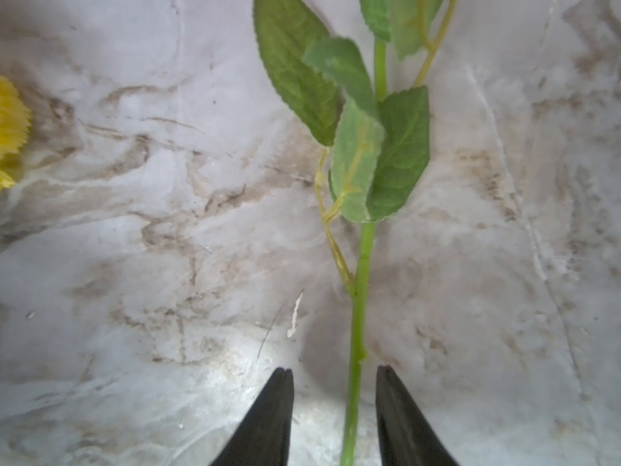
**Figure out whether the leafy stem at [434, 46] lies left or right of the hand.
A: left
B: right**
B

**How much up or down, in gripper terms, separates the jaws' aim from the leafy stem at [434, 46]?
A: 10.3 cm up
B: 10.3 cm down**
A

**How far must the jaws travel forward to reach the level of the leafy stem at [434, 46]?
A: 9.8 cm
B: 6.3 cm**
B

